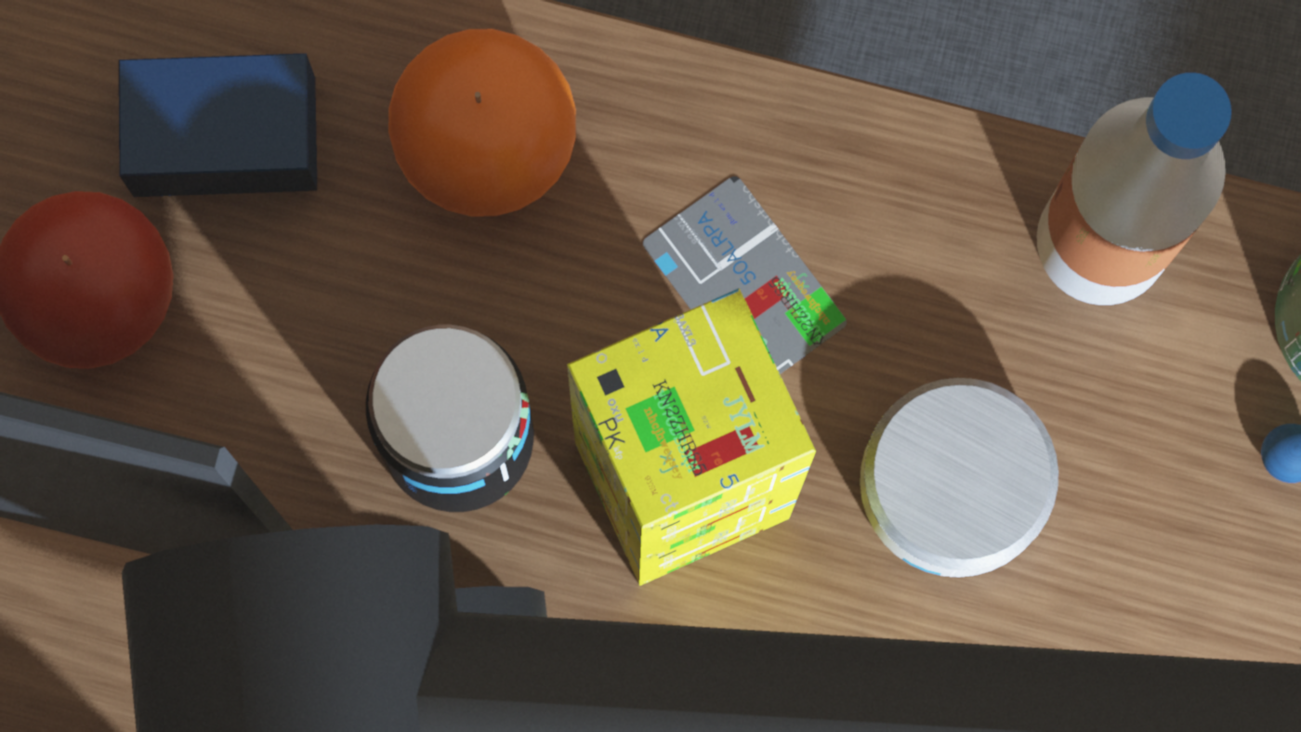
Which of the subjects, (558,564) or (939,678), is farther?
(558,564)

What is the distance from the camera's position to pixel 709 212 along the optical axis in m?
1.44

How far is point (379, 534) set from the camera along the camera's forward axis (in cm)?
100.2

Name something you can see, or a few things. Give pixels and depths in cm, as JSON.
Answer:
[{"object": "jar", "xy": [451, 418], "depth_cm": 131.6}, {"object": "can", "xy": [958, 477], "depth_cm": 138.7}]

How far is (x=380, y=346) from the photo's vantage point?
1.43m

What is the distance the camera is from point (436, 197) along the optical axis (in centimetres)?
139.6

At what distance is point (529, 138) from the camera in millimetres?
1377

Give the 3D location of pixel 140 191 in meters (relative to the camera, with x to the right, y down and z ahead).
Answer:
(-0.230, -0.078, 1.431)

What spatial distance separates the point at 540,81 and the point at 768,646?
0.41 metres

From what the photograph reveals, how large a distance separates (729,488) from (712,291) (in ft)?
0.77

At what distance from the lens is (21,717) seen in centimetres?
140.1

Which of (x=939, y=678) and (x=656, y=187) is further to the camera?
(x=656, y=187)

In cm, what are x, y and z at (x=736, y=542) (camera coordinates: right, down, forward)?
(3.8, 7.8, 141.6)

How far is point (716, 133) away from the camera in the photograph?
1449mm

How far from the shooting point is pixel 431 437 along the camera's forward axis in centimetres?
131.4

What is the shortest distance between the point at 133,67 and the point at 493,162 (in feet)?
0.56

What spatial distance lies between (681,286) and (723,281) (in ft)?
0.06

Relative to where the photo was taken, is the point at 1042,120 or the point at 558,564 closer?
the point at 558,564
